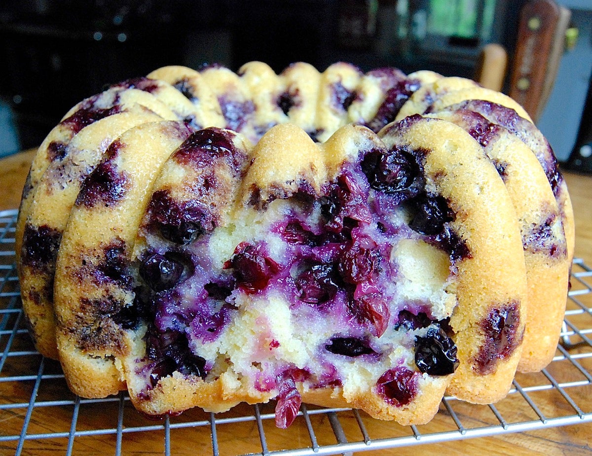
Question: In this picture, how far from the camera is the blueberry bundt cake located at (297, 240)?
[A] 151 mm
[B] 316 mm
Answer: B

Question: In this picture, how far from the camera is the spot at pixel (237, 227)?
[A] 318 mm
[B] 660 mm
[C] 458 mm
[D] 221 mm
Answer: A

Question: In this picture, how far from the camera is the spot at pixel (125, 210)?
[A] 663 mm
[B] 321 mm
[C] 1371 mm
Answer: B

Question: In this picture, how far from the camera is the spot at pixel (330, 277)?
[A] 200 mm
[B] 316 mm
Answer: B

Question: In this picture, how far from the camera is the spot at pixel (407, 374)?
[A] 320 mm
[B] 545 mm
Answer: A

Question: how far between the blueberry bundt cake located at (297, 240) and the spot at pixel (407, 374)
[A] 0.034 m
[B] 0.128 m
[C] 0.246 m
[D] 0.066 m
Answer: D

